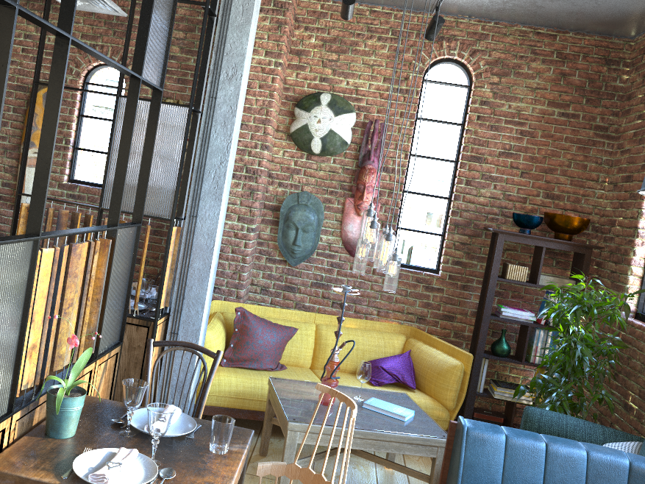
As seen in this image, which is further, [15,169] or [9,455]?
[15,169]

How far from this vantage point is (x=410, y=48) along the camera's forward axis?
5.30 metres

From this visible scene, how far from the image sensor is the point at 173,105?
3.65 m

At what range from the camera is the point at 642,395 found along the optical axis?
4223mm

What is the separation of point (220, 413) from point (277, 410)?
0.71m

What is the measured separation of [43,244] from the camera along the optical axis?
3712mm

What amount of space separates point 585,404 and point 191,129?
2.90 metres

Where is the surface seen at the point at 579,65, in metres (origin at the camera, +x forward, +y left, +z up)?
(5.26, -2.03, 1.40)

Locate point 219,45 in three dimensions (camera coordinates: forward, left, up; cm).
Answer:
(386, 63, 119)

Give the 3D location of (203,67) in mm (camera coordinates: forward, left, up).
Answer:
(3876, 730, 1068)

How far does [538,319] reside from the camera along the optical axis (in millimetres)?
5203

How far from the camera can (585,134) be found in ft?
17.4

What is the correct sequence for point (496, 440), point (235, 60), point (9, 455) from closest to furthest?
point (9, 455)
point (496, 440)
point (235, 60)

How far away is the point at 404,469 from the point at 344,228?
214 centimetres

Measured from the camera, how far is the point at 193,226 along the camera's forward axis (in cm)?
394

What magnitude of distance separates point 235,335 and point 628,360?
264cm

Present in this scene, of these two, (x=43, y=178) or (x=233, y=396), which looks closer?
(x=43, y=178)

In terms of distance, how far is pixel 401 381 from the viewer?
16.1ft

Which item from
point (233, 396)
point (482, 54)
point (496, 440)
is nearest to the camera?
point (496, 440)

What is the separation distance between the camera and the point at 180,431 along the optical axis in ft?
8.16

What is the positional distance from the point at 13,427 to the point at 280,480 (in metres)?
1.72

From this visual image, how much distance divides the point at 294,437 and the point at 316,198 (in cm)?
230

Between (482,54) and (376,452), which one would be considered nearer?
(376,452)
